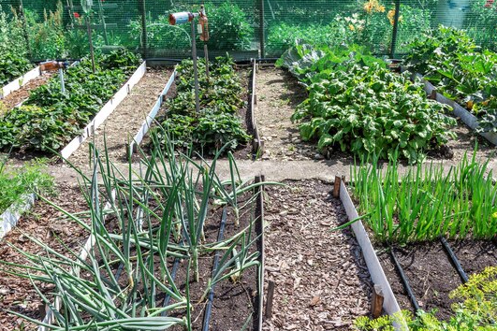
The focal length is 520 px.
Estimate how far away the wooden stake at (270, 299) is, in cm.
297.7
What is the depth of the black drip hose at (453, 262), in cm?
340.0
